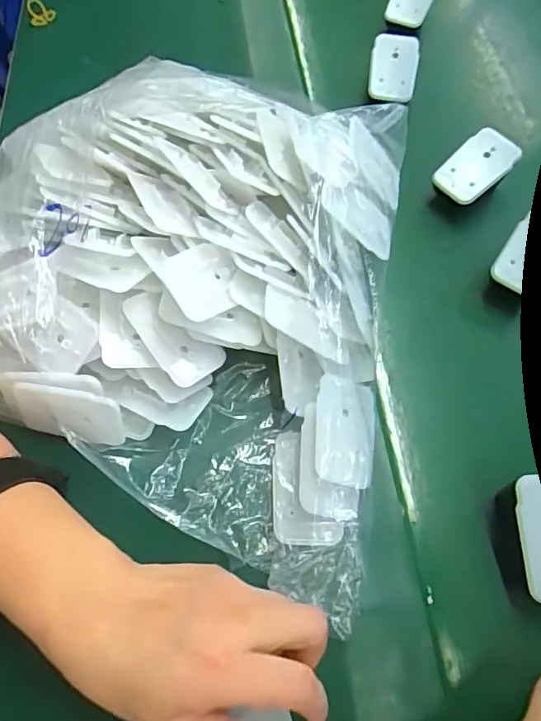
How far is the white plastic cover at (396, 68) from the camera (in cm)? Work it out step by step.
Opposite edges: (392, 33), (392, 102)
True size ≈ 6.5 cm
Size in pixels = 102 - 33 = 69 px
Focal length ≈ 490 px
Depth = focal length × true size / size in pixels = 490 × 6.5 / 69 = 46.2 cm
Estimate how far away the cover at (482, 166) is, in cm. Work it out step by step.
Opposite edges: (447, 196), (506, 137)
True size ≈ 6.9 cm
Size in pixels = √((506 - 447)² + (196 - 137)²) = 83 px
Depth = focal length × true size / size in pixels = 490 × 6.9 / 83 = 40.7 cm
